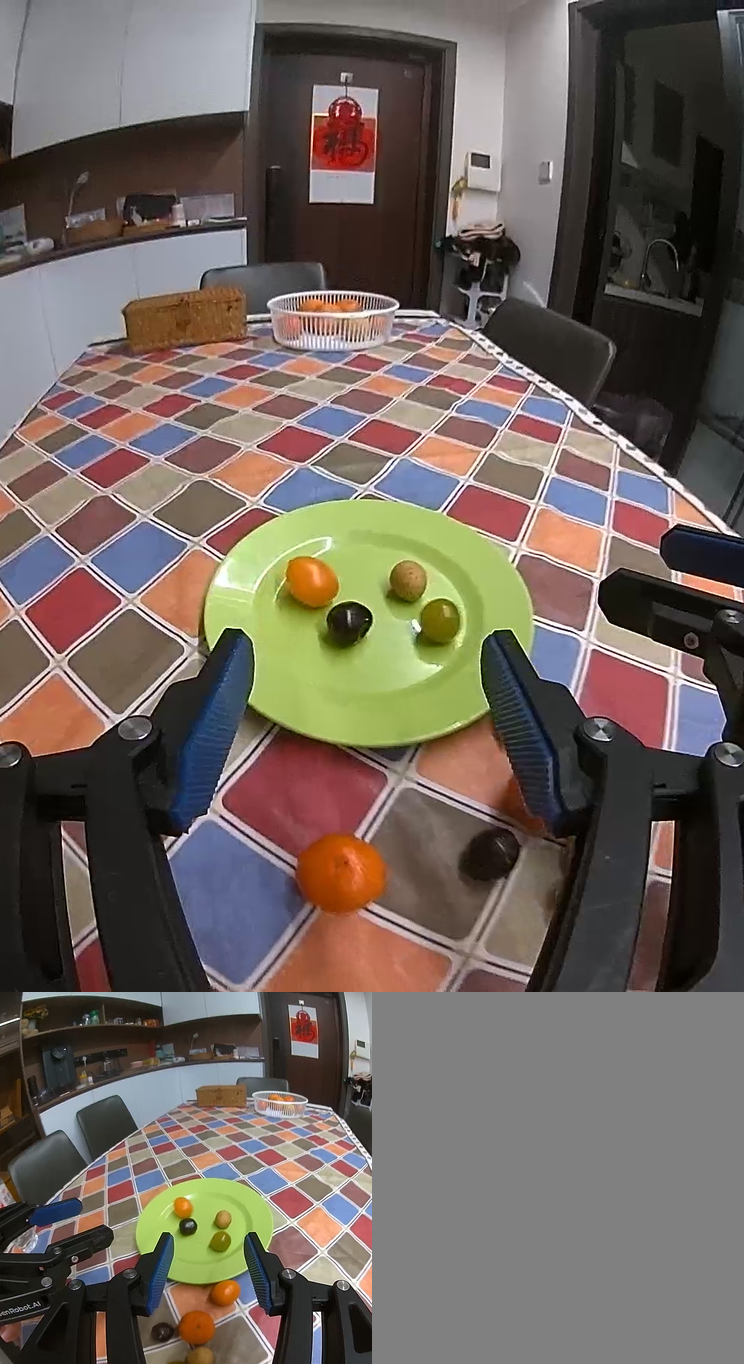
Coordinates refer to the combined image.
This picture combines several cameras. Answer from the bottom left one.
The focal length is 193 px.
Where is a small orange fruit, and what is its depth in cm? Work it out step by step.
Pixel: (183, 1206)
Edges: (173, 1207), (193, 1207)
Size in the image = 193 − 173 = 20 px
Real size ≈ 3.3 cm
Depth = focal length × real size / size in the image = 193 × 3.3 / 20 = 31.8 cm
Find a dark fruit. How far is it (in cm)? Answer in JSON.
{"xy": [162, 1331], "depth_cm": 16.4}
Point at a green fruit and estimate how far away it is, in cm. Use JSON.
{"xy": [220, 1240], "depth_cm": 26.1}
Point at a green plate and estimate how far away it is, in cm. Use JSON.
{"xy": [200, 1267], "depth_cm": 24.2}
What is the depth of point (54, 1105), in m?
0.71
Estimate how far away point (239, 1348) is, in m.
0.16
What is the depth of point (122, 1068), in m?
1.44
